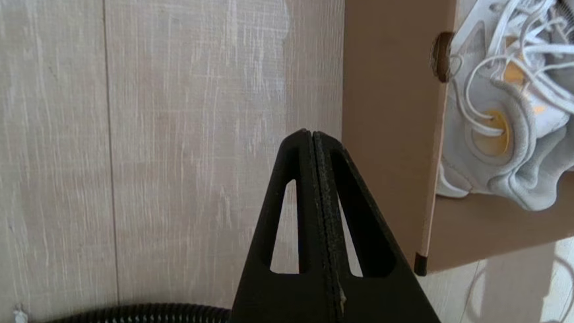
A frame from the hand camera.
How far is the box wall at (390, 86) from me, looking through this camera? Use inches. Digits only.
11.9
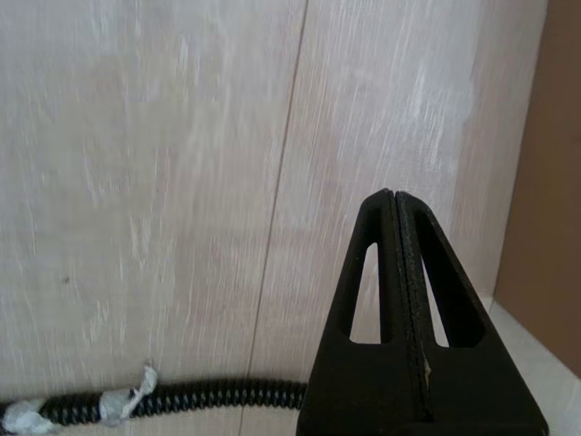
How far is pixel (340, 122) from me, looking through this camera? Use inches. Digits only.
12.5
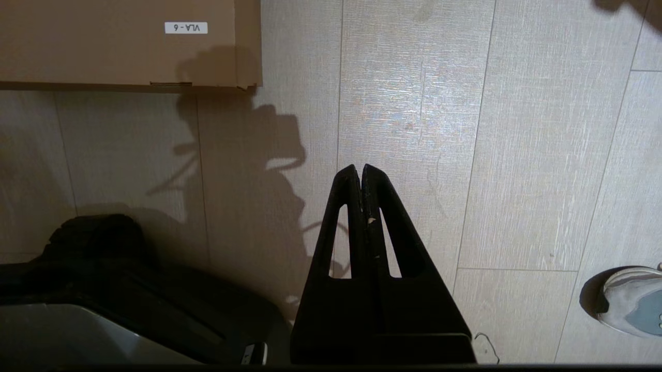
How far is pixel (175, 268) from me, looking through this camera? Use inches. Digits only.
21.1
